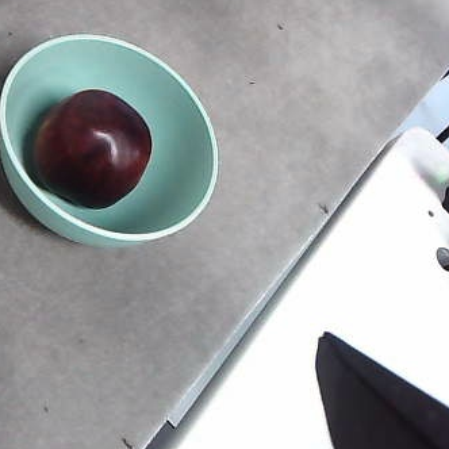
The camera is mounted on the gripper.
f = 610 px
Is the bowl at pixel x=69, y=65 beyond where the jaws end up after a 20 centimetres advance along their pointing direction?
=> yes
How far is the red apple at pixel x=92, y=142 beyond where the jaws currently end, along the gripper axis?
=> Approx. 19.3 centimetres.
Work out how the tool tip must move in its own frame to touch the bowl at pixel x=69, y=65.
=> The hand-frame displacement from the fingertips to the bowl at pixel x=69, y=65 is 4.5 centimetres to the left, 2.3 centimetres up and 25.1 centimetres forward.
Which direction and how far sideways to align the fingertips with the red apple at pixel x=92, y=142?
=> For the red apple at pixel x=92, y=142: 2.8 centimetres to the left.
